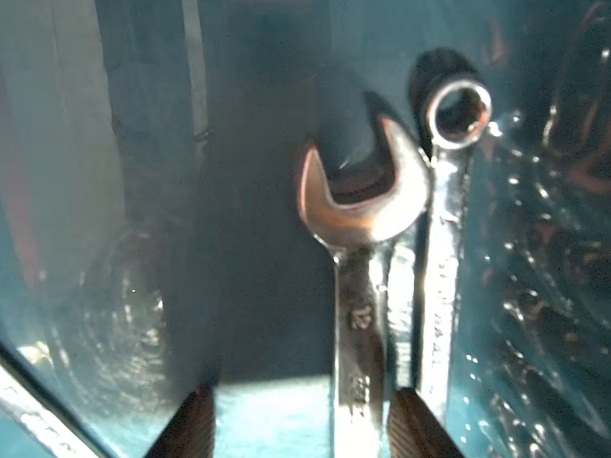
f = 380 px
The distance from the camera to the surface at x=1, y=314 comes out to 0.085 m.
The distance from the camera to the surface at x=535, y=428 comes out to 0.085 m.
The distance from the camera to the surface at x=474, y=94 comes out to 0.072 m.
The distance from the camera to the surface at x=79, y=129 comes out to 0.072 m.
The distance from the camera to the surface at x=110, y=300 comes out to 0.087 m.
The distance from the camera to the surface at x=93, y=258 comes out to 0.082 m.
